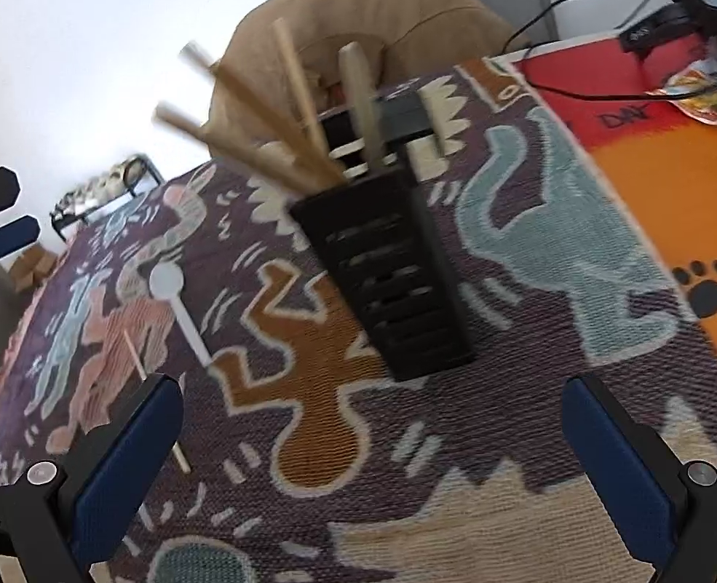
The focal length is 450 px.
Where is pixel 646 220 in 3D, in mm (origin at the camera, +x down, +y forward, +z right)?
(-41, 240, 182)

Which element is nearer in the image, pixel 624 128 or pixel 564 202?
pixel 564 202

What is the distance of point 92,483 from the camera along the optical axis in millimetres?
67

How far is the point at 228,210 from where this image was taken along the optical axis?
467mm

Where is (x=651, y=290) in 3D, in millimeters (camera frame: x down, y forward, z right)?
(3, 198, 152)

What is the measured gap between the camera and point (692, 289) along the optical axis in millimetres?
198

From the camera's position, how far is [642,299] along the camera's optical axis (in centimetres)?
20.1

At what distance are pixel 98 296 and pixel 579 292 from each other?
489 millimetres

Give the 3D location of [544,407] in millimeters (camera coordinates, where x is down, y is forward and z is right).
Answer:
(56, 194, 87)

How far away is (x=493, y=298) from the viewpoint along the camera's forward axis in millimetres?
250

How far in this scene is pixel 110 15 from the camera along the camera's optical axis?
140.8 cm

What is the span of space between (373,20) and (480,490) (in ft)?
2.180

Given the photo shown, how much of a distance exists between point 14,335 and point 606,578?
2.327 ft

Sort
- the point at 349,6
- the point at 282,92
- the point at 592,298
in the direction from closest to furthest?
1. the point at 592,298
2. the point at 349,6
3. the point at 282,92

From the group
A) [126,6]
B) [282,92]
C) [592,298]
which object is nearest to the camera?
[592,298]

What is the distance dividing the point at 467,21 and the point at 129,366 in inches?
22.98

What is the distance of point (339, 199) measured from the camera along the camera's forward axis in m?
0.158

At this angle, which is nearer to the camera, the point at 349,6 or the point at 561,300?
the point at 561,300

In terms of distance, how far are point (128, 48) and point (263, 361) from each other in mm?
1873

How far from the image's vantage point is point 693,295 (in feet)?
0.641

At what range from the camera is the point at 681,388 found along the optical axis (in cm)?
16.1

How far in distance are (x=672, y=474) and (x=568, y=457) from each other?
4.74 inches

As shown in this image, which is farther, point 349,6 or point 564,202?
point 349,6
